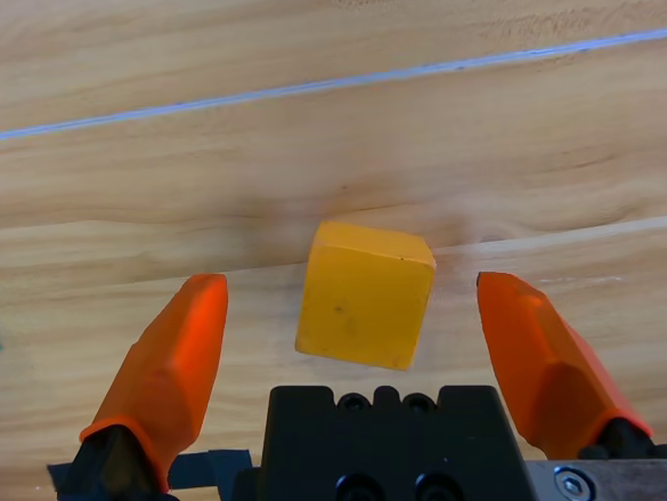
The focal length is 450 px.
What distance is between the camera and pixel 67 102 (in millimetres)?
171

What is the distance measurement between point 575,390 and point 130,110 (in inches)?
6.79

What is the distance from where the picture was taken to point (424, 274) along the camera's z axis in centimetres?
14.1

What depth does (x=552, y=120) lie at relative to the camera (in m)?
0.16

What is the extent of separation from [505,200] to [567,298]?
0.162 feet

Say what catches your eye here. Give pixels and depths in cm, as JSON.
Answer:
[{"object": "yellow cube", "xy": [366, 292], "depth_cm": 14.3}]

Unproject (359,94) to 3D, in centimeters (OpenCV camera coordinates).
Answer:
(1.0, -5.7, 16.5)

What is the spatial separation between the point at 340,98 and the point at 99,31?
0.09m

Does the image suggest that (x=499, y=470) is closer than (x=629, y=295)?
Yes

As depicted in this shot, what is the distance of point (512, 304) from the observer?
0.12 metres

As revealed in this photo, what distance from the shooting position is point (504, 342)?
12.7cm

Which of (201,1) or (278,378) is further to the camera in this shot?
(278,378)

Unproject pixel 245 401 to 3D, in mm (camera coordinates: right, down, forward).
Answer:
(-40, 68, 201)

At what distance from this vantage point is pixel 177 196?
7.03 inches

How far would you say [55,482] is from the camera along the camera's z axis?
0.22m

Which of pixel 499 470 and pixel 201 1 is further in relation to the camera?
pixel 201 1

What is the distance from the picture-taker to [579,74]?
159 mm

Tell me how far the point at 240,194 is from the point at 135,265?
5.5 centimetres
